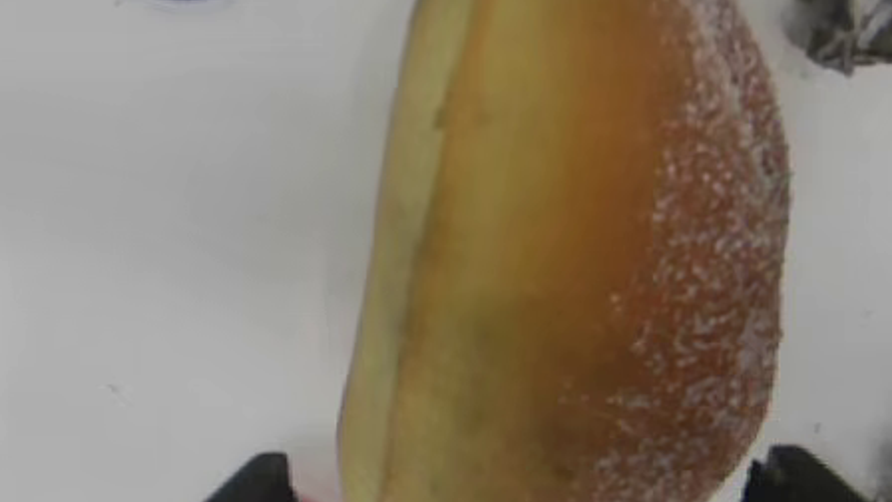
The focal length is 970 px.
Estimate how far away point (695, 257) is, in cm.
12.1
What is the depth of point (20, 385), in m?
0.194
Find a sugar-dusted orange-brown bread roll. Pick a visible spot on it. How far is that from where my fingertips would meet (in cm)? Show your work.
Where the fingertips would meet: pixel (519, 477), depth ≈ 12.1 cm
Sugar-dusted orange-brown bread roll: pixel (562, 375), depth ≈ 12.6 cm
Forward = object depth - fingertip depth = 12.6 - 12.1 = 0.5 cm
Right of the fingertips ≈ 0.6 cm
Down from the fingertips ≈ -1.2 cm
Total distance = √(forward² + right² + down²) = √(0.5² + 0.6² + (-1.2)²) = 1.4 cm
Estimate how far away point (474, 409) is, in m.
0.131
